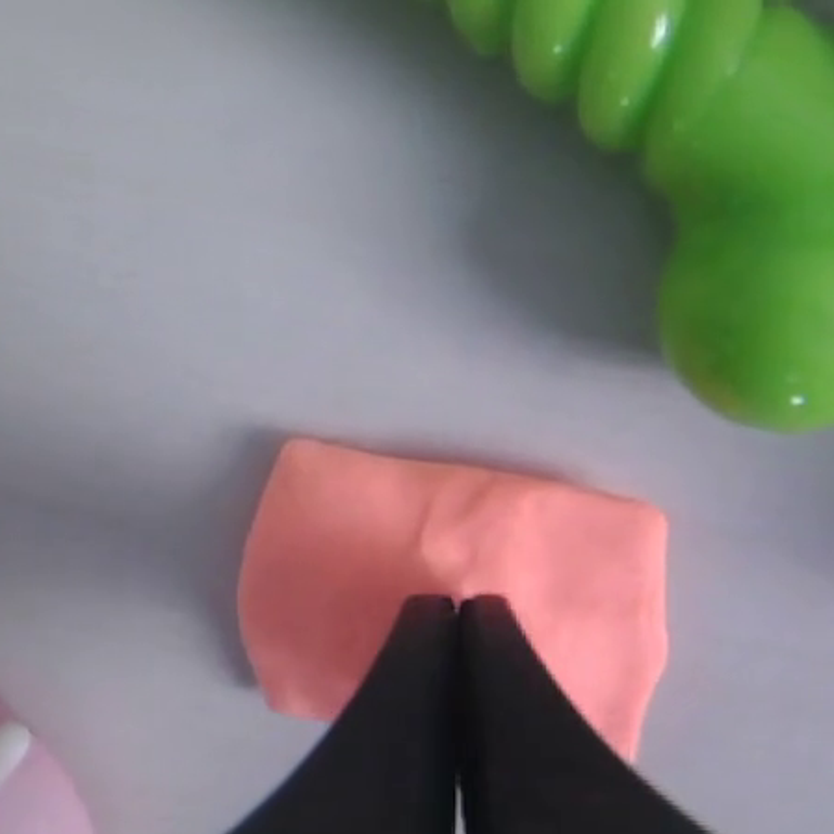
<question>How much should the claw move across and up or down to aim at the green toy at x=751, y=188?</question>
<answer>3.3 cm right; 6.1 cm up</answer>
